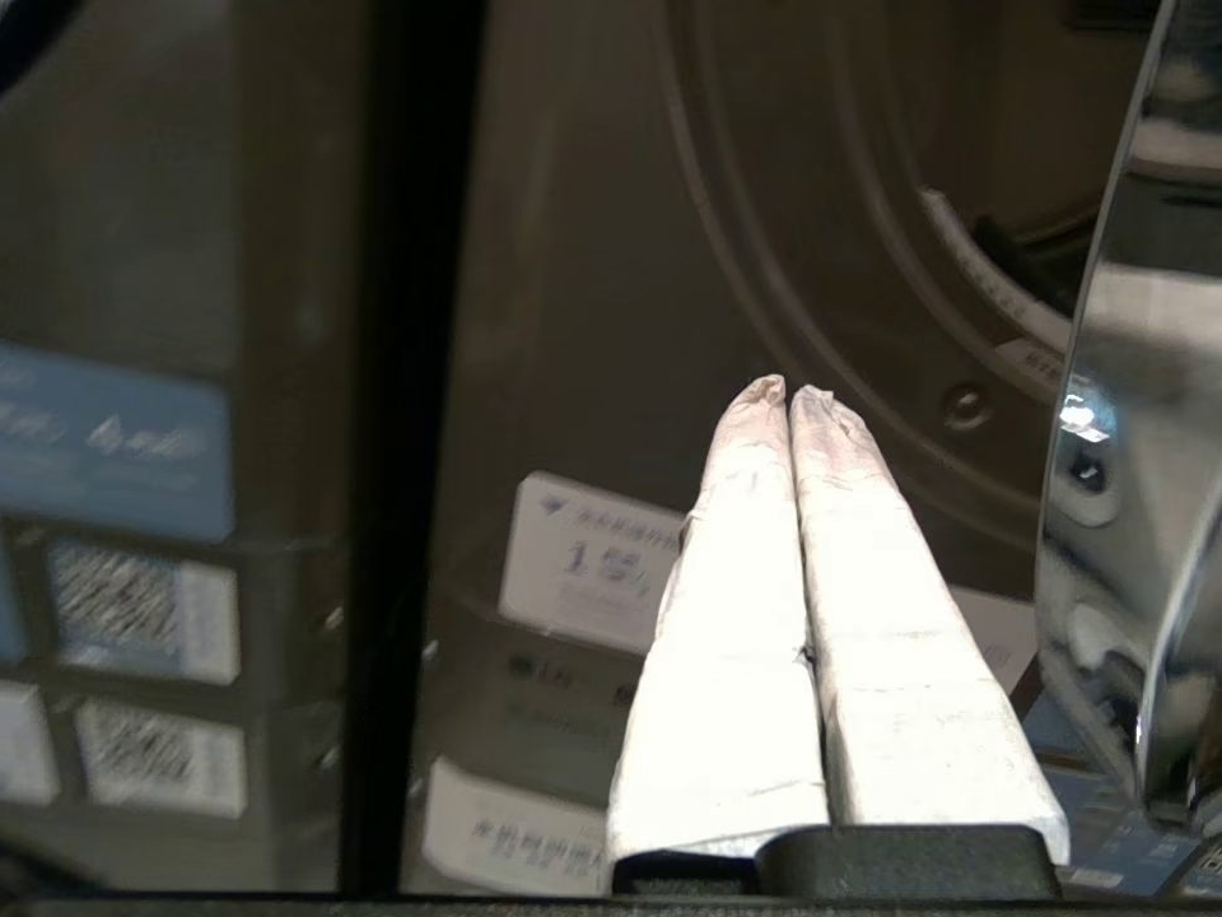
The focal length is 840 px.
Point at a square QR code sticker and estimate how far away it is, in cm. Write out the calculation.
Location: (164, 762)
Edges: (80, 751), (245, 768)
Apparent size = sqrt((245 - 80)**2 + (768 - 751)**2) = 166 px
Physical size ~ 10.4 cm
Depth = focal length * physical size / apparent size = 840 * 10.4 / 166 = 52.6 cm
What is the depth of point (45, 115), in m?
0.342
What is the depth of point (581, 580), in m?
0.444
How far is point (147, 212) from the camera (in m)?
0.363
